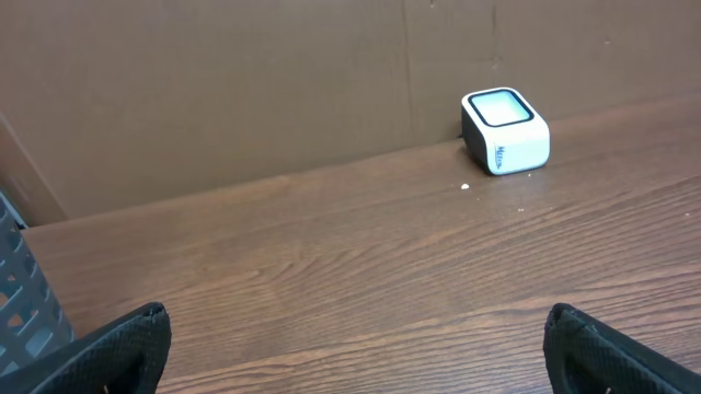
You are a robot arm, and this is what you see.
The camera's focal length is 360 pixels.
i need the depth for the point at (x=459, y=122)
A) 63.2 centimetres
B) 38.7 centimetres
A
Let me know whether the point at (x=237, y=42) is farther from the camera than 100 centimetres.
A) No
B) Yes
A
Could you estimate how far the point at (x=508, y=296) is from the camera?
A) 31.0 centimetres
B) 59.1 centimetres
A
